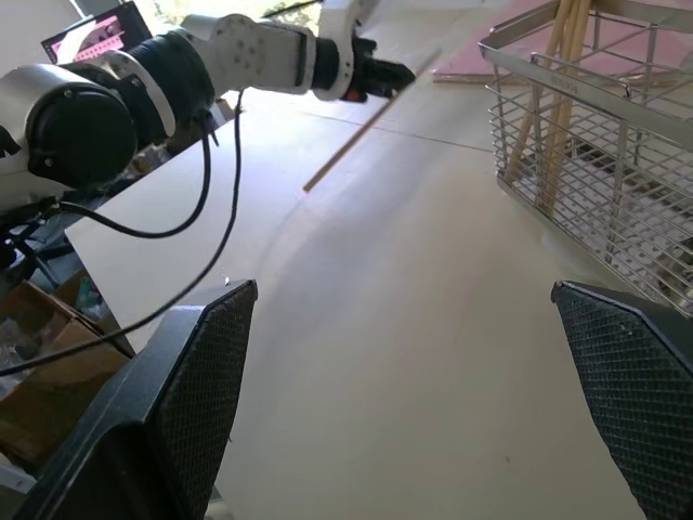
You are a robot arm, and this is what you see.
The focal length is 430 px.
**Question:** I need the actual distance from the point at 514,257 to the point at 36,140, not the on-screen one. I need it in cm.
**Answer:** 33.2 cm

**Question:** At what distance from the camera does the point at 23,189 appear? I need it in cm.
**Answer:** 25.2 cm

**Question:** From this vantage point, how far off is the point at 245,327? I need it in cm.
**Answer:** 9.7 cm

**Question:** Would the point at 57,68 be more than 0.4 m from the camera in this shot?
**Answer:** no

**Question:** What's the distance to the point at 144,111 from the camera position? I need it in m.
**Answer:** 0.288 m

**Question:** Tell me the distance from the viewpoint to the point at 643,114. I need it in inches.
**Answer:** 7.7 in

